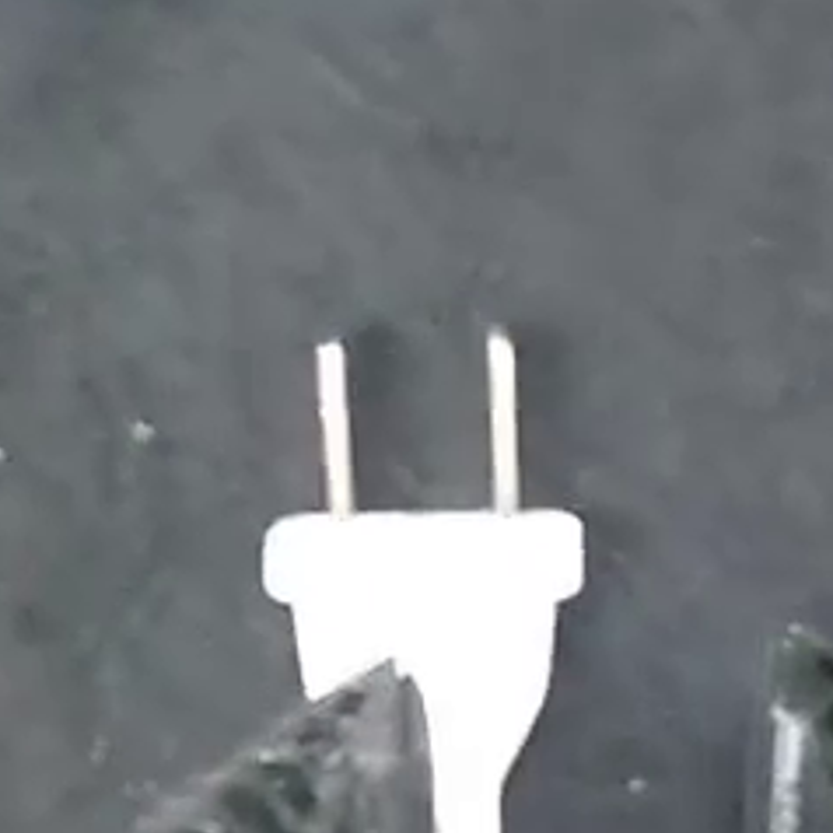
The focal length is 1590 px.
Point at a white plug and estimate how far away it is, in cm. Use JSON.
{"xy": [446, 593], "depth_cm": 11.6}
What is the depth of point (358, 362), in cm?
12.4
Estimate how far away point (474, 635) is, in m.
0.117
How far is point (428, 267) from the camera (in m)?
0.123
